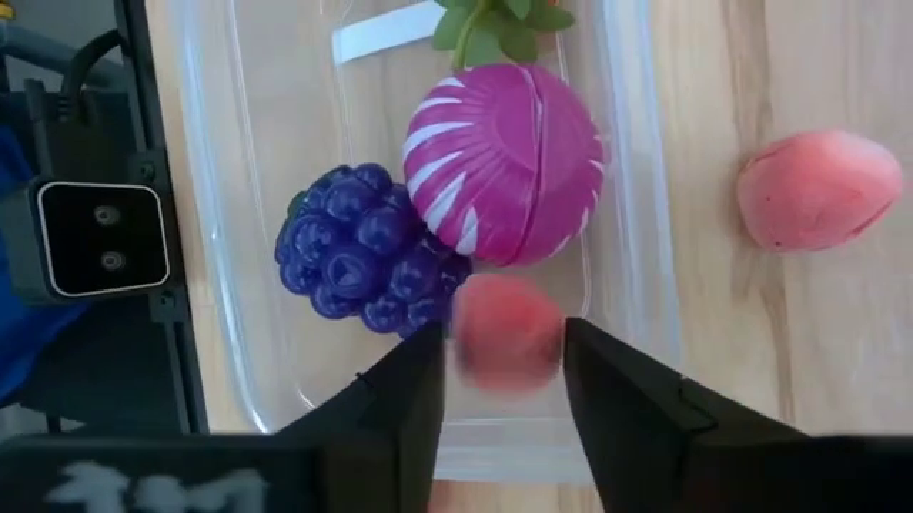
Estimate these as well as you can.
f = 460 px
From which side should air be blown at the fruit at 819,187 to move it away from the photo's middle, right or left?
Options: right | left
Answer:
left
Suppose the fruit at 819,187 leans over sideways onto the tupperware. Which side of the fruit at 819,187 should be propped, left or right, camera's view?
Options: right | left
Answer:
left
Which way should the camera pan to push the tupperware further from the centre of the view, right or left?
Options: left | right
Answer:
right
